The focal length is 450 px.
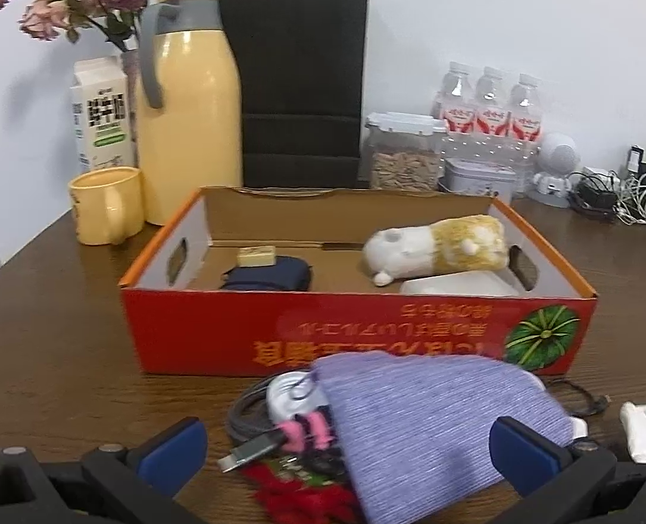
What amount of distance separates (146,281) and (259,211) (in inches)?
7.82

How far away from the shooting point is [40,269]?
455 mm

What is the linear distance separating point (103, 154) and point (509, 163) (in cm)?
65.5

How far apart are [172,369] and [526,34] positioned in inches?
30.17

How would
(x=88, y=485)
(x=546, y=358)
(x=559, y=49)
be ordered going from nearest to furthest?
(x=88, y=485) < (x=546, y=358) < (x=559, y=49)

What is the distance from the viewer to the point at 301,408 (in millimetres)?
231

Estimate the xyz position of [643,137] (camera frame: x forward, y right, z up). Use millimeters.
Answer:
(724, 653, 282)

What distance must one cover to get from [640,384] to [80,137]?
29.60 inches

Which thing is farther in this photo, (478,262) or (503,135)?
(503,135)

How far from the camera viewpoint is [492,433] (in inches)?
4.96

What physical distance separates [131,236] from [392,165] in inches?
14.99

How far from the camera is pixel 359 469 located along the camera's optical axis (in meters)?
0.179

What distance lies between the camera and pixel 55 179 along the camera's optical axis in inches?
30.73

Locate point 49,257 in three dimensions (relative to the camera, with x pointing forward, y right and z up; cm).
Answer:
(48.3, -34.3, 1.4)

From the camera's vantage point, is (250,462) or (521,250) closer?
(250,462)

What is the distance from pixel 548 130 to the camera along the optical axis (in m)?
0.739

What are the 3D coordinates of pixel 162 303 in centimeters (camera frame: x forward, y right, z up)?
(26.8, -10.2, -2.4)

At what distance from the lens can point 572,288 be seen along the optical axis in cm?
30.2

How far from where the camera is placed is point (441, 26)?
26.39 inches

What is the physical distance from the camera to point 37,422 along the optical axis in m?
0.247

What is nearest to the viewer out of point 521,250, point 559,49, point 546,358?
point 546,358

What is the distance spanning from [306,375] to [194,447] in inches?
5.56

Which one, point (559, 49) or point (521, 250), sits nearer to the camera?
point (521, 250)
